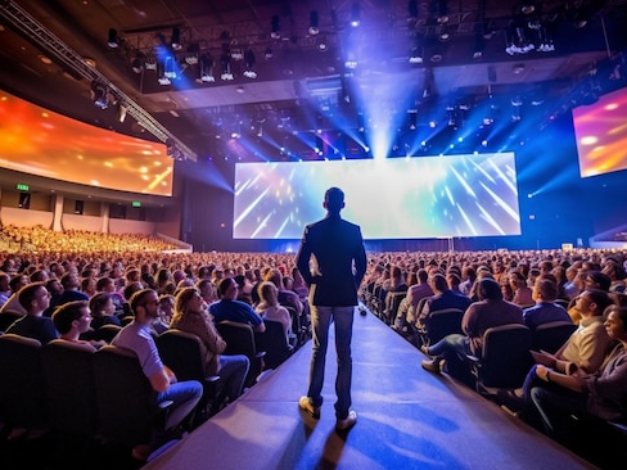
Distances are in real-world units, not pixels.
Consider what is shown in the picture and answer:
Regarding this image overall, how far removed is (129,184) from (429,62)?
59.0 ft

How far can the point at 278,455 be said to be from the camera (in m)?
1.99

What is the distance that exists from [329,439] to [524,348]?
1774 millimetres

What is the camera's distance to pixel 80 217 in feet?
69.7

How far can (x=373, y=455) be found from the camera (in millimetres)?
1981

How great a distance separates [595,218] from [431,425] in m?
21.2

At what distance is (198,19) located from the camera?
31.0ft

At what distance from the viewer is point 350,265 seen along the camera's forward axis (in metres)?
2.43

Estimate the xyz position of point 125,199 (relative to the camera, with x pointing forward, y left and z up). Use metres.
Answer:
(20.32, 11.88, 2.24)

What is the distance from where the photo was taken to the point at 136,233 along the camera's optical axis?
933 inches

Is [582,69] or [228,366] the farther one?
[582,69]

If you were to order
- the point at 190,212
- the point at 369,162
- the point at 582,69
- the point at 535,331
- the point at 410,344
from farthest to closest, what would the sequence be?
the point at 190,212 > the point at 369,162 > the point at 582,69 > the point at 410,344 > the point at 535,331

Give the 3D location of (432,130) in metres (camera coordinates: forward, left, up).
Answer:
(16.54, -6.33, 5.56)

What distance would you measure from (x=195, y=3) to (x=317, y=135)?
8.61 meters

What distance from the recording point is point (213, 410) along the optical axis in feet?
9.32

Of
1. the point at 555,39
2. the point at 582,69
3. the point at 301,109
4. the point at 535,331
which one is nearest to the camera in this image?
the point at 535,331

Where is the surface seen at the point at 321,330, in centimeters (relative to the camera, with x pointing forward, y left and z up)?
(240, -7, -73)

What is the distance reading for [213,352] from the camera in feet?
8.66

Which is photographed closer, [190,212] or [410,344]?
[410,344]

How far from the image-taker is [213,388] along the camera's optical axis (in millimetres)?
2599

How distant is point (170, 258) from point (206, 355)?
37.7ft

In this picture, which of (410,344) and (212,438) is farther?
(410,344)

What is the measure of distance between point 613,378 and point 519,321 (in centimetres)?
119
